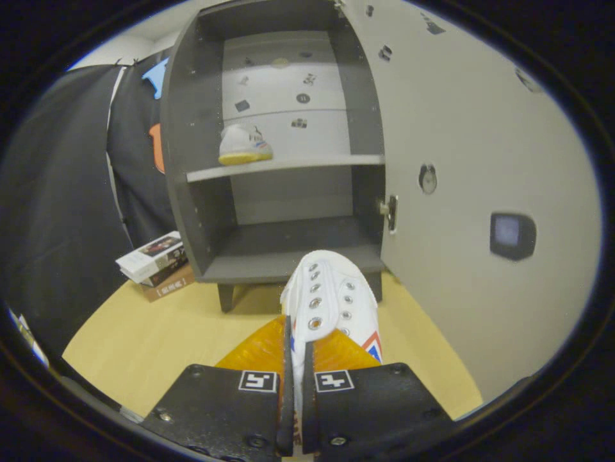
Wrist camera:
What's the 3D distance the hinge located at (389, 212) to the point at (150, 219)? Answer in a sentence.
Measured point to point, the hinge located at (389, 212) and the point at (150, 219) are 997 mm apart.
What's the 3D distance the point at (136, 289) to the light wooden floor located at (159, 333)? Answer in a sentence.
Measured point to point, the point at (136, 289) and the light wooden floor located at (159, 333) are 260 mm apart.
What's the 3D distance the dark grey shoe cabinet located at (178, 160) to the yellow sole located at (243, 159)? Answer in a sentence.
Measured point to point, the dark grey shoe cabinet located at (178, 160) and the yellow sole located at (243, 159) are 109 mm apart.
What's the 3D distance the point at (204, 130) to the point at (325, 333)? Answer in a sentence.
Measured point to point, the point at (204, 130) and the point at (325, 333) are 469 mm apart.
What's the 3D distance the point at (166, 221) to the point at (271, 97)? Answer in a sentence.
Measured point to point, the point at (166, 221) and the point at (271, 97) are 746 mm apart.
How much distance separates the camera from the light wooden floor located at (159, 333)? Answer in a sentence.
Along the camera's viewing axis, the light wooden floor located at (159, 333) is 301 mm out.
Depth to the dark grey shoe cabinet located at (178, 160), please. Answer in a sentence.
The range from the camera to the dark grey shoe cabinet located at (178, 160) is 264 mm.
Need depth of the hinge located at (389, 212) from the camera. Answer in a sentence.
The distance from the camera to the hinge located at (389, 212) is 323 mm.
